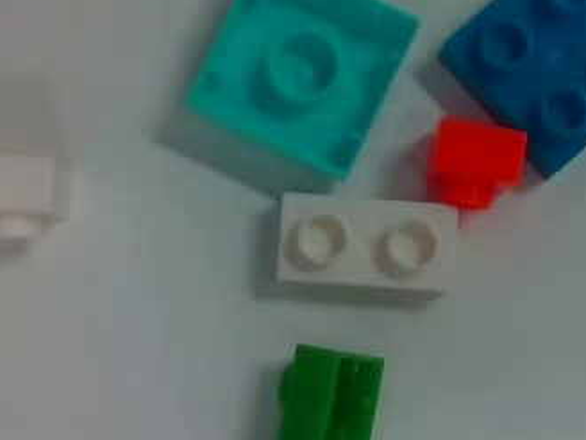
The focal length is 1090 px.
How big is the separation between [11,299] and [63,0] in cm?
5.5

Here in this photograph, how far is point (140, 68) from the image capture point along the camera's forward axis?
0.201m

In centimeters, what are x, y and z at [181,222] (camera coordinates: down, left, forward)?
(0.0, 2.0, 19.9)

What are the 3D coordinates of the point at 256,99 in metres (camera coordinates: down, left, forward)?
(-0.021, 0.006, 0.193)

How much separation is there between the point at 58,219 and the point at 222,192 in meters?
0.029

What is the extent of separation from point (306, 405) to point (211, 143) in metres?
0.051

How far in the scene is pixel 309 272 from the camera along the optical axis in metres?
0.189

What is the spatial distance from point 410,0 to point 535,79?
0.029 m

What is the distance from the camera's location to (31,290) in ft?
0.649

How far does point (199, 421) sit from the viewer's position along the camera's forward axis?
0.196m

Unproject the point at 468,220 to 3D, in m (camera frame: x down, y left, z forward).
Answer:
(0.000, -0.032, 0.198)

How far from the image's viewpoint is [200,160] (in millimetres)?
200

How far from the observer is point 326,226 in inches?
7.47

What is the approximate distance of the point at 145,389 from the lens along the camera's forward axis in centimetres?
19.6

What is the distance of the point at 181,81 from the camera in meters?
0.201

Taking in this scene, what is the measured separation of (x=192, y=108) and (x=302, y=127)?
20 millimetres

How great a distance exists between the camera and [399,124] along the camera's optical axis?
200 mm
